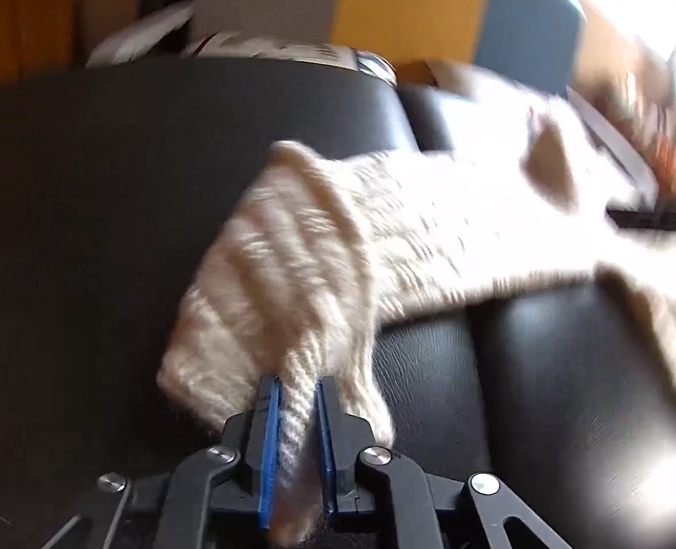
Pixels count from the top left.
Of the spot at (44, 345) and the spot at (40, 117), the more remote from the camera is the spot at (40, 117).
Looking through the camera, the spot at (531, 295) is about 8.6 inches away.
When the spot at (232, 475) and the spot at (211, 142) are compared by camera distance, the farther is the spot at (211, 142).
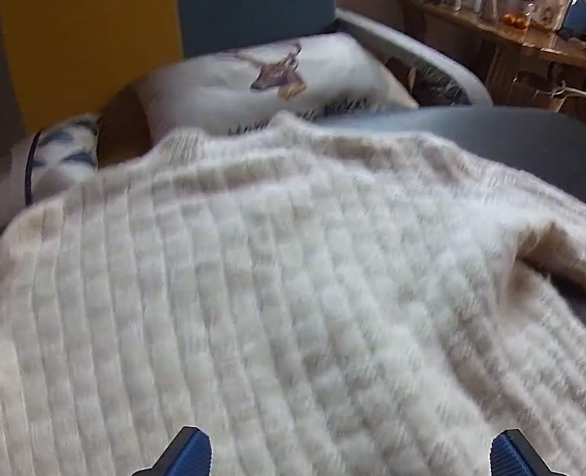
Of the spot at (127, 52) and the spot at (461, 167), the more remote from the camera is the spot at (127, 52).
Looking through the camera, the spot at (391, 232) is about 10.8 inches away.
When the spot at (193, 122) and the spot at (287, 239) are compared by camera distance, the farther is the spot at (193, 122).
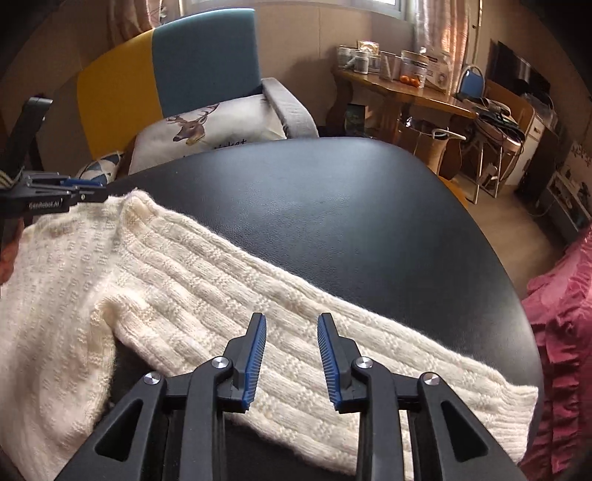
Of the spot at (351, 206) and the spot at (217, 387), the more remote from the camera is the spot at (351, 206).
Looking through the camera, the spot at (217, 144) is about 21.4 inches away.
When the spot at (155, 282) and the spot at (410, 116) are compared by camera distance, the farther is the spot at (410, 116).
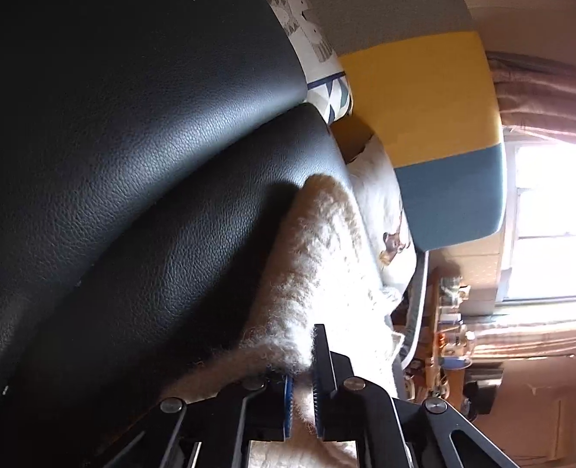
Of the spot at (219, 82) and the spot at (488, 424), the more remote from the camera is the spot at (488, 424).
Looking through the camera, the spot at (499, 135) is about 23.9 inches away.
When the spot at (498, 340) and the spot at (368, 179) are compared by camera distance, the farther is the spot at (498, 340).
